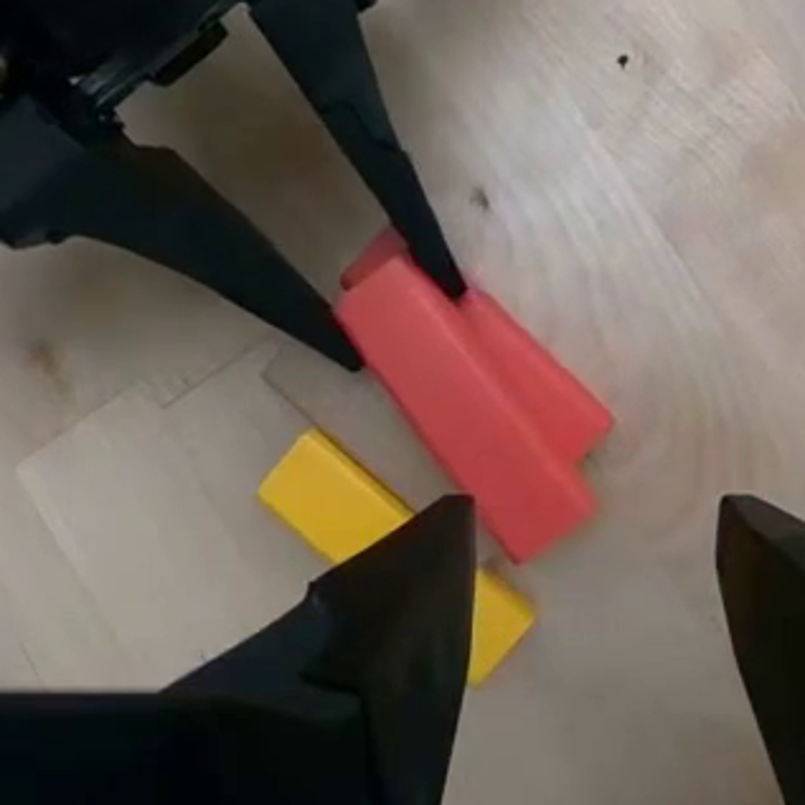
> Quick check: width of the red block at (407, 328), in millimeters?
22 mm
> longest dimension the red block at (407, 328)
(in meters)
0.074 m
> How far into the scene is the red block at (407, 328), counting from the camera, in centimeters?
19.0 cm
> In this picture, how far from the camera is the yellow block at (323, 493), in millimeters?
201 mm
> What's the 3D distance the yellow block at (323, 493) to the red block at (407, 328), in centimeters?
4.7 cm
